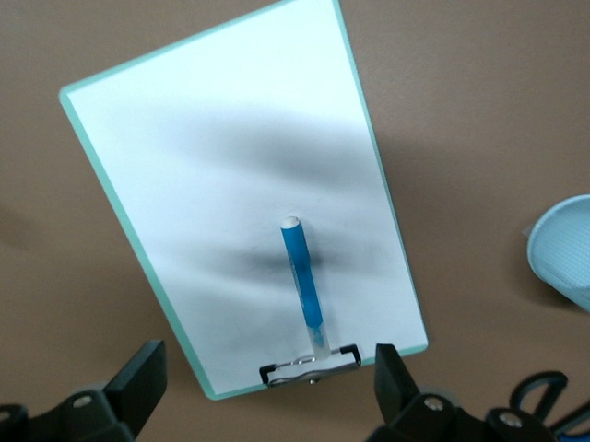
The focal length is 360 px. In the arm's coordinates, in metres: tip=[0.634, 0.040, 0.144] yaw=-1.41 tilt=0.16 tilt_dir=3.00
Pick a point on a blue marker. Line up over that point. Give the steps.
Blue marker: pixel (291, 227)
Going straight down, the gripper lands at: (290, 252)
Error right in the image ≈ 0.001 m
Error up in the image ≈ 0.021 m
Image right, in the arm's axes = (cos(yaw), sin(yaw)) = (cos(-1.41), sin(-1.41)) = (0.160, -0.987)
Image up, in the arm's axes = (-sin(yaw), cos(yaw)) = (0.987, 0.160)
Move = error right × image right + error up × image up = 0.001 × (0.160, -0.987) + 0.021 × (0.987, 0.160) = (0.021, 0.002) m
Goal = tip + move = (0.634, 0.040) + (0.021, 0.002) = (0.655, 0.042) m
Length of the move = √(0.021² + 0.002²) = 0.021 m
Lined up already (within 0.02 m)? 0.021 ≥ 0.02, so no
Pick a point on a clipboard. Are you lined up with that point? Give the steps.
Clipboard: pixel (234, 129)
Going straight down, the gripper lands at: (290, 252)
Error right in the image ≈ -0.042 m
Error up in the image ≈ 0.098 m
Image right, in the arm's axes = (cos(yaw), sin(yaw)) = (cos(-1.41), sin(-1.41)) = (0.160, -0.987)
Image up, in the arm's axes = (-sin(yaw), cos(yaw)) = (0.987, 0.160)
Move = error right × image right + error up × image up = -0.042 × (0.160, -0.987) + 0.098 × (0.987, 0.160) = (0.090, 0.057) m
Goal = tip + move = (0.634, 0.040) + (0.090, 0.057) = (0.724, 0.097) m
Length of the move = √(0.090² + 0.057²) = 0.107 m
Lined up (within 0.02 m)? 0.107 ≥ 0.02, so no
